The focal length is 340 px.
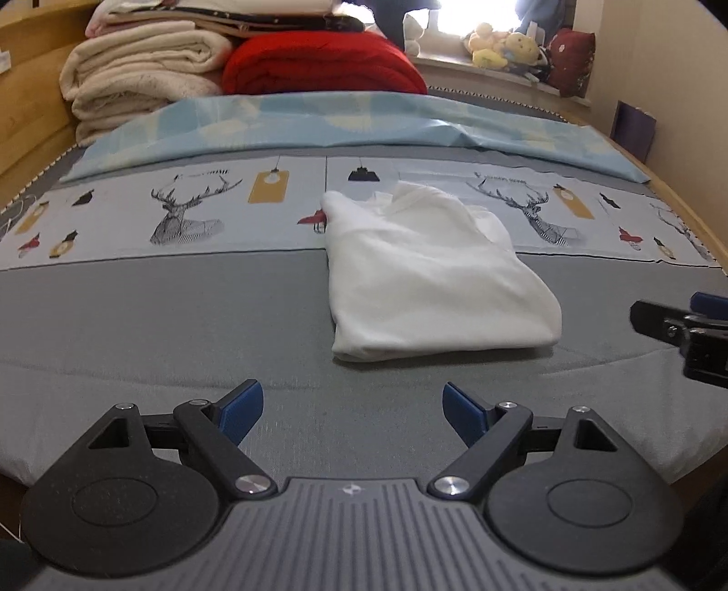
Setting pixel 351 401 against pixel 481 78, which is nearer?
pixel 351 401

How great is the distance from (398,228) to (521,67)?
1.472 m

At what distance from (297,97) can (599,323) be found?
2.757 ft

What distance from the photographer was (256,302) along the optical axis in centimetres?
36.6

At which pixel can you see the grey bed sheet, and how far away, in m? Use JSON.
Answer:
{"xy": [159, 327], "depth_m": 0.332}

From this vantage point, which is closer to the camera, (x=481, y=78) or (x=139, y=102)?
(x=139, y=102)

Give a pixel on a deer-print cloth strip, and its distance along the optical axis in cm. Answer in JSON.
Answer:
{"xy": [182, 213], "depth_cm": 49.0}

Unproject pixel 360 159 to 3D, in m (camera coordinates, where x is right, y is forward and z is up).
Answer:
(0.008, 0.643, 0.297)

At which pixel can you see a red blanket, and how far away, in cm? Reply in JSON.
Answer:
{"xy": [323, 68], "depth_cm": 72.6}

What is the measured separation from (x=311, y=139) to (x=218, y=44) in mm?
470

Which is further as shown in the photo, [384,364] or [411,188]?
[411,188]

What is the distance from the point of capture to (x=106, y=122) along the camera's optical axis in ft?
2.383

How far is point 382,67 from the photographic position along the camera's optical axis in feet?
2.417

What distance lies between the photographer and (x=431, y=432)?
0.889ft

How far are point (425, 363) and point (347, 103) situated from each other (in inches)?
29.41

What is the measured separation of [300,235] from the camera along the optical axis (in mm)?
453

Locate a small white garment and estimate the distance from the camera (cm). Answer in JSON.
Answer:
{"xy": [432, 282], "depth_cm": 33.1}

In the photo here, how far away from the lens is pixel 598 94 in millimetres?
1070

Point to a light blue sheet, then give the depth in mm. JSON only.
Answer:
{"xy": [318, 122], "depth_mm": 722}

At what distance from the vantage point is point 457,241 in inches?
15.14

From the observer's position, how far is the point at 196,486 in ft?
0.183

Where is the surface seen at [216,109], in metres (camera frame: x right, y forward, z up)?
(-0.366, 0.727, 0.514)
